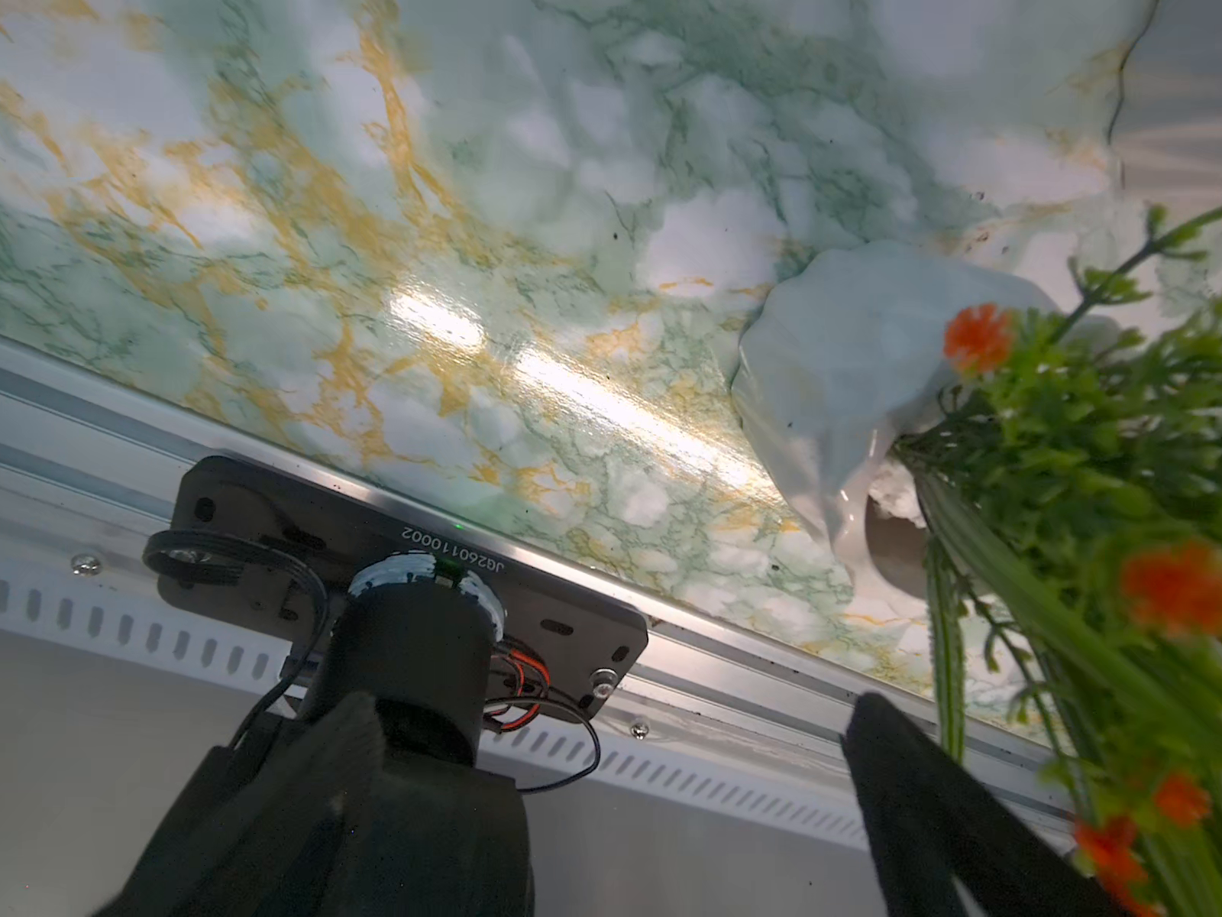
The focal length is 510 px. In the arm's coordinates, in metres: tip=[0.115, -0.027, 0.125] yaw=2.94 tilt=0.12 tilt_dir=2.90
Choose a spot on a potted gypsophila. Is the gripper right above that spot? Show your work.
Potted gypsophila: at (1111, 469)
Going straight down, the gripper lands at: (567, 421)
Gap right in the image ≈ 0.091 m
Gap up in the image ≈ 0.041 m, after correcting for the viewing angle (in raw pixels, the point is below the landing spot)
Image right, in the arm's axes = (cos(yaw), sin(yaw)) = (cos(2.94), sin(2.94)) = (-0.980, 0.200)
Image up, in the arm's axes = (-sin(yaw), cos(yaw)) = (-0.200, -0.980)
Move = gap right × image right + gap up × image up = 0.091 × (-0.980, 0.200) + 0.041 × (-0.200, -0.980) = (-0.097, -0.022) m
New position = tip + move = (0.115, -0.027) + (-0.097, -0.022) = (0.018, -0.049) m
Distance to move = √((-0.097)² + (-0.022)²) = 0.099 m
Lined up (within 0.02 m)? 0.099 ≥ 0.02, so no
